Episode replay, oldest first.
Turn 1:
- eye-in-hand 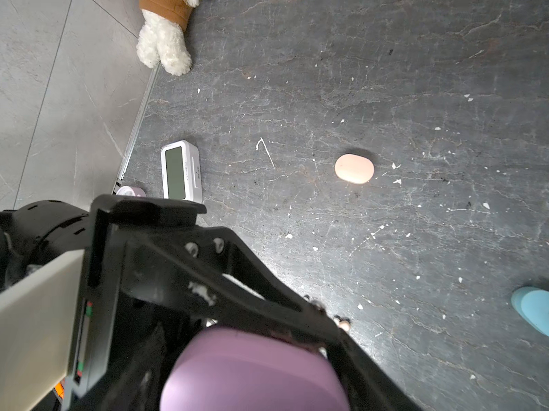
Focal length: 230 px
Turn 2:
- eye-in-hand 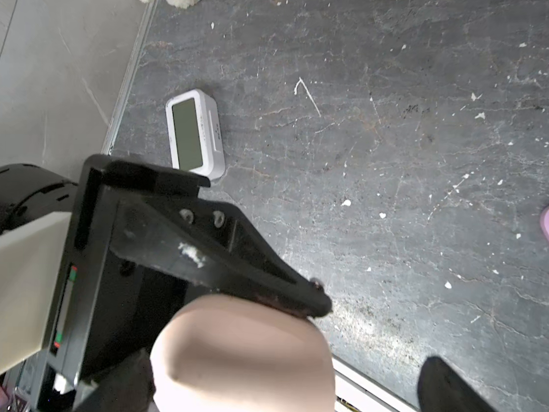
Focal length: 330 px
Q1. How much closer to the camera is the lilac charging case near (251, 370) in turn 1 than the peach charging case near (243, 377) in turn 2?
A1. 3.1 cm

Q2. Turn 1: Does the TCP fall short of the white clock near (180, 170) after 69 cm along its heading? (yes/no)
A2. No

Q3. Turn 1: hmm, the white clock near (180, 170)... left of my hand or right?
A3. Left

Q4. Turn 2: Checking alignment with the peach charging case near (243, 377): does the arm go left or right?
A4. Left

